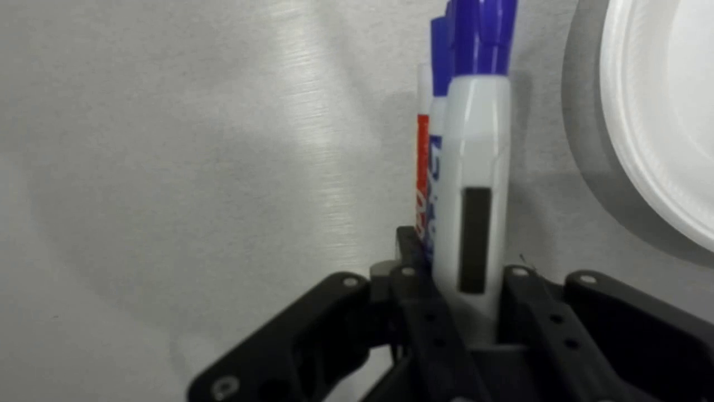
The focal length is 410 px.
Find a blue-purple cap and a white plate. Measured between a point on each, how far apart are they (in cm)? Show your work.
Blue-purple cap: pixel (484, 17), depth: about 10.5 cm
White plate: pixel (658, 34), depth: about 18.6 cm
Offset in the image plane: about 10.8 cm
Depth offset = 18.6 - 10.5 = 8.1 cm
Straight-line distance = sqrt(offset in the image plane^2 + depth offset^2) = sqrt(10.8^2 + 8.1^2) = 13.5 cm
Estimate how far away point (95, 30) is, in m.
0.251
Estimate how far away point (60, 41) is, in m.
0.258
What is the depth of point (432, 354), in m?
0.085
